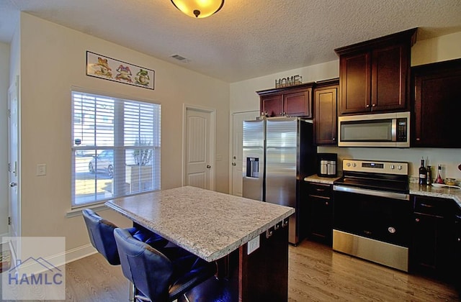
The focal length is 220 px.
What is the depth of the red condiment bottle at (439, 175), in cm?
265.2
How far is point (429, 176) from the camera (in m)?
2.738
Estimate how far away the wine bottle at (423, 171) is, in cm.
273.5
